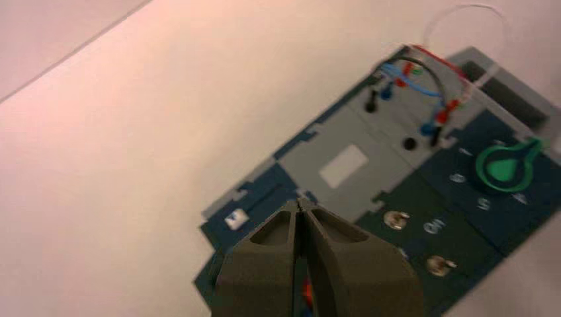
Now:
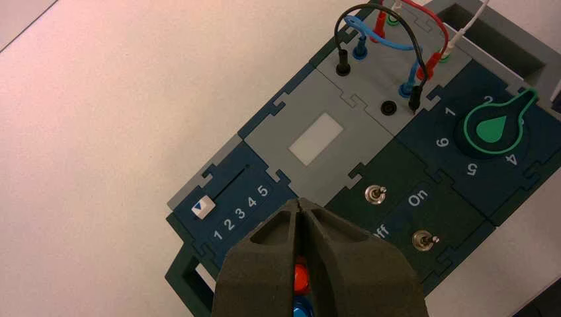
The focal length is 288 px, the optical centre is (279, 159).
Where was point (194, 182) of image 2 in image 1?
[230, 196]
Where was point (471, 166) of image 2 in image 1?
[483, 201]
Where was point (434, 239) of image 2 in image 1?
[448, 263]
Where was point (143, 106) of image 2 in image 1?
[180, 124]
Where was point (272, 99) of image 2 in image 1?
[306, 127]
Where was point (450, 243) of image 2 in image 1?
[462, 270]
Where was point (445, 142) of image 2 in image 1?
[461, 178]
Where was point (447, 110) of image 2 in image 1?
[461, 150]
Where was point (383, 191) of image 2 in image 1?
[402, 218]
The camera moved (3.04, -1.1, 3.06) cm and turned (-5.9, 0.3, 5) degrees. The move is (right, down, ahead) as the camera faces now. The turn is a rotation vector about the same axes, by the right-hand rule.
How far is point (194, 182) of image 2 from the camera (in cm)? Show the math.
Same point in image 1: (230, 196)
Lens distortion: small
Corrected for the turn = (230, 196) rotated by (5.9, -0.3, -5) degrees = (231, 170)
Disparity in x = 231 - 194 = 37 px
Pixels from centre = 231 - 279 = -48 px
Depth = (focal length * move right - pixels from centre * move ahead) / disparity = (288 * 3.04 - (-48) * 3.06) / 37 = (875.52 - (-146.88)) / 37 = 1022.4 / 37 = 27.6 cm
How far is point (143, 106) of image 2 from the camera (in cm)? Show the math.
Same point in image 1: (180, 124)
Lens distortion: small
Corrected for the turn = (180, 124) rotated by (5.9, -0.3, -5) degrees = (173, 102)
Disparity in x = 173 - 143 = 30 px
Pixels from centre = 173 - 279 = -106 px
Depth = (focal length * move right - pixels from centre * move ahead) / disparity = (288 * 3.04 - (-106) * 3.06) / 30 = (875.52 - (-324.36)) / 30 = 1199.88 / 30 = 40.0 cm
